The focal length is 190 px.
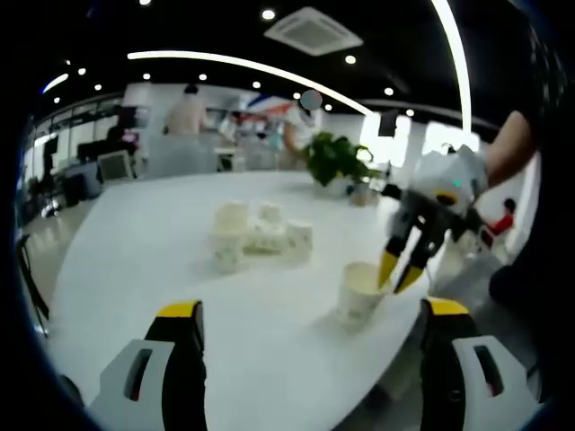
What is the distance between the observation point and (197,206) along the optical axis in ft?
1.870

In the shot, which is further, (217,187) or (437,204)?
(217,187)

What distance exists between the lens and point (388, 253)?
224 mm

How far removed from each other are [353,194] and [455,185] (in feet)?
2.408

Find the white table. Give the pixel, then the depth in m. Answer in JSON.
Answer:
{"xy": [162, 261], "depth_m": 0.292}

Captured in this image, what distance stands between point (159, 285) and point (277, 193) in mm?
658

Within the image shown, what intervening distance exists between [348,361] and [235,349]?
0.143 metres

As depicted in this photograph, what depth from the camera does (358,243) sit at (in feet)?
1.675

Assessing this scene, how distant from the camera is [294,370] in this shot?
175 millimetres

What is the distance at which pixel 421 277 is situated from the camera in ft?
1.263

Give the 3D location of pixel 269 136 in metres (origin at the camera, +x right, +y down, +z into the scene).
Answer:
(-0.982, -2.149, 4.531)

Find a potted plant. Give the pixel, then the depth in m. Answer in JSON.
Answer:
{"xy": [337, 160], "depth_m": 0.792}

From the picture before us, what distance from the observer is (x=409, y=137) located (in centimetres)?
421.0

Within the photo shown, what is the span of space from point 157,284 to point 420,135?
545.3 cm

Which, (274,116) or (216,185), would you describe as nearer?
(216,185)

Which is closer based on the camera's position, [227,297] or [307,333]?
[307,333]

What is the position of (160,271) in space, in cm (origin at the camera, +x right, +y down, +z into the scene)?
(-27.3, 9.6, 26.8)

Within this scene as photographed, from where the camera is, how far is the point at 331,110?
560.8 cm

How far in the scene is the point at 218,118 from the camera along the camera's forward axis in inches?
157.40
